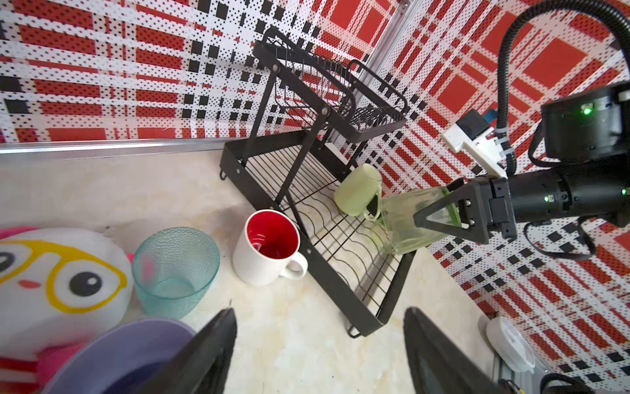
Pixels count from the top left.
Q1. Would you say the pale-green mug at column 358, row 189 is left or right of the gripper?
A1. Right.

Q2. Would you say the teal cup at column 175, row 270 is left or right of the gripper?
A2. Left.

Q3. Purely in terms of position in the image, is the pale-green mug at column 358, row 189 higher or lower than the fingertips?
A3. Higher.

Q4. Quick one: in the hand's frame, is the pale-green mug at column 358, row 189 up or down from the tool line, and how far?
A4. Down by 12.9 cm.

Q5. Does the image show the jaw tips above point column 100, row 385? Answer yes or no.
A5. Yes.

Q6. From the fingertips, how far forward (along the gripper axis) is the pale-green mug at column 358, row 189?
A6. 39.3 cm.

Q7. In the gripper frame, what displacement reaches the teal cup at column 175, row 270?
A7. Left by 18.7 cm / down by 12.4 cm / forward by 15.3 cm.

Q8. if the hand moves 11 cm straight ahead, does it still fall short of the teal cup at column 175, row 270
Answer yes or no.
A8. Yes.

